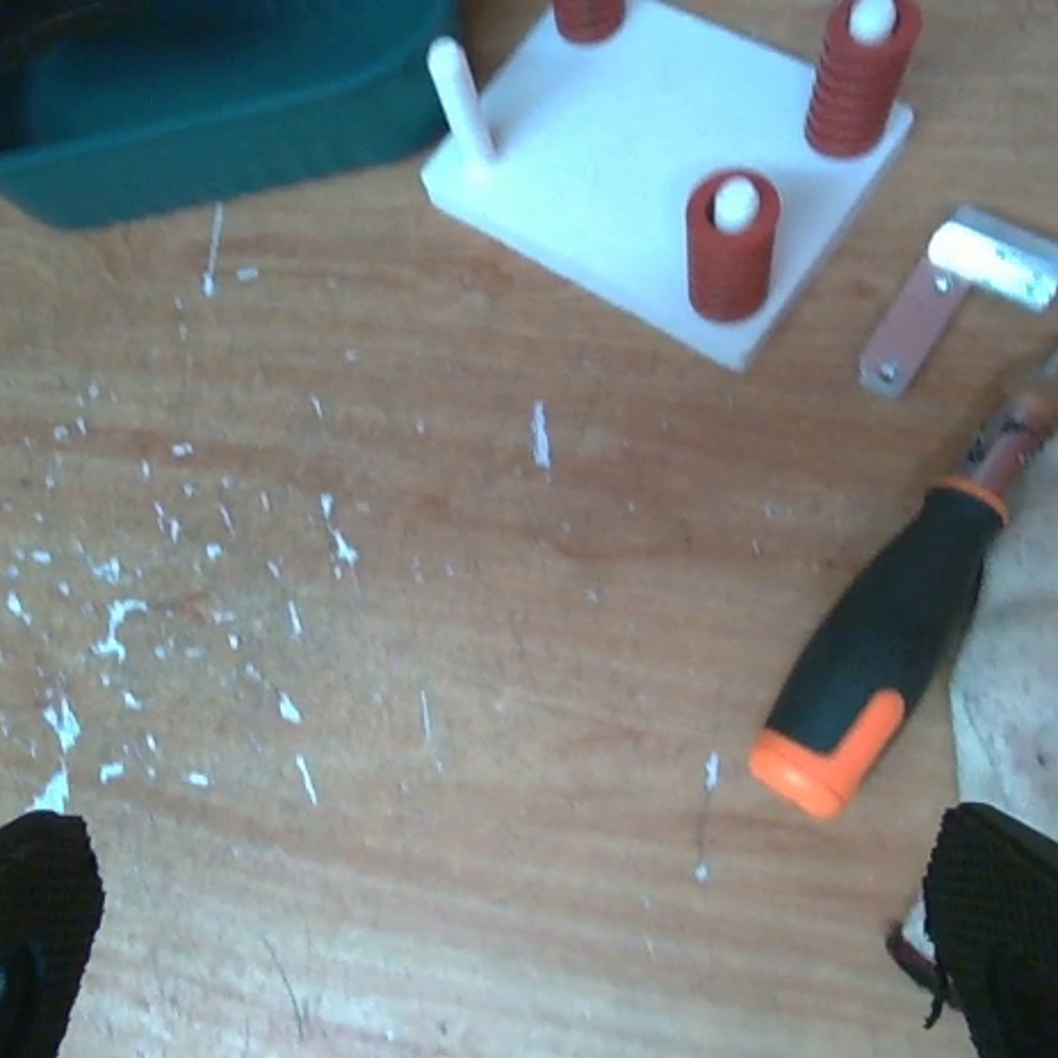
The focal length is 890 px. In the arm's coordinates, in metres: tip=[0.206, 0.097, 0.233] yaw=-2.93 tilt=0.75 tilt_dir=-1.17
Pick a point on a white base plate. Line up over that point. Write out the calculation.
White base plate: pixel (609, 131)
Spot straight below the gripper: (632, 806)
Gap right in the image: about 0.002 m
Gap up in the image: about 0.265 m
Image right, in the arm's axes = (cos(yaw), sin(yaw)) = (cos(-2.93), sin(-2.93)) = (-0.978, -0.210)
Image up, in the arm's axes = (-sin(yaw), cos(yaw)) = (0.210, -0.978)
Move = gap right * image right + gap up * image up = 0.002 * (-0.978, -0.210) + 0.265 * (0.210, -0.978) = (0.054, -0.260) m
Goal = tip + move = (0.206, 0.097) + (0.054, -0.260) = (0.260, -0.163) m
Distance to move = sqrt(0.054^2 + (-0.260)^2) = 0.266 m
Already lined up (within 0.02 m)? 0.266 >= 0.02, so no
